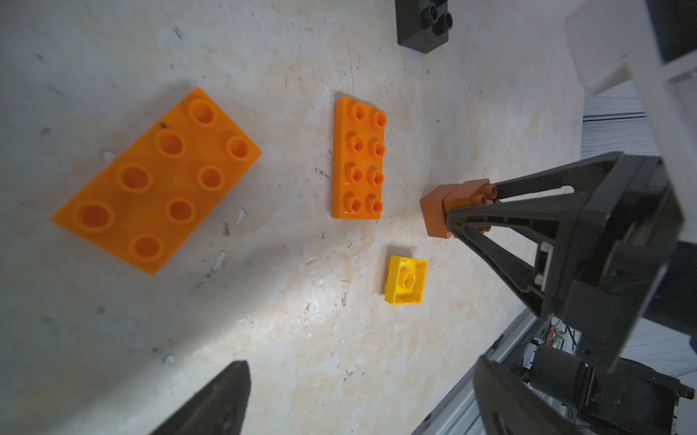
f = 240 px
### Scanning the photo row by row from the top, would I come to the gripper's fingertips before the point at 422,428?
Yes.

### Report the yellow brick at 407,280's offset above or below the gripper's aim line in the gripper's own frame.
It's 0.025 meters down.

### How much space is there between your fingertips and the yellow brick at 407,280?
0.095 meters in a straight line.

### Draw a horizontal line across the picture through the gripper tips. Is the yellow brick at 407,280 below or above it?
The yellow brick at 407,280 appears above the gripper tips in the picture.

